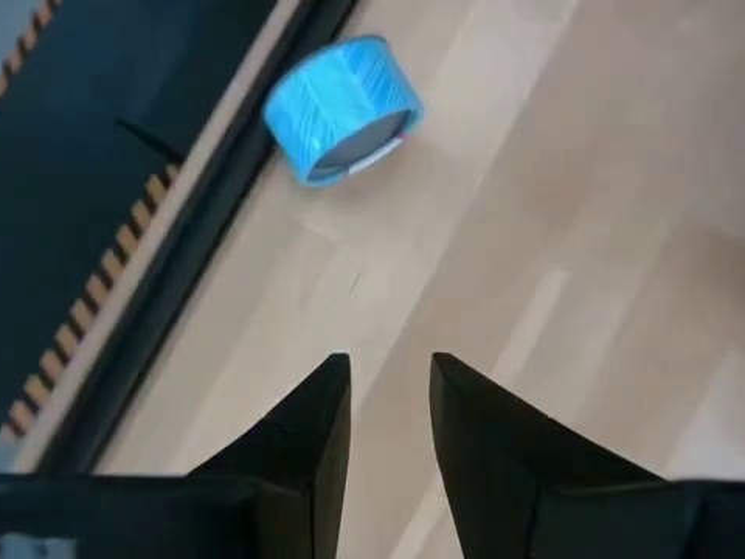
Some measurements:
<question>I'd like the distance from the camera to the blue-grey-topped can. (in cm) Leave out the unit.</question>
<answer>19.2</answer>
<question>Verify: width of the blue-grey-topped can > 2 cm?</question>
<answer>Yep</answer>
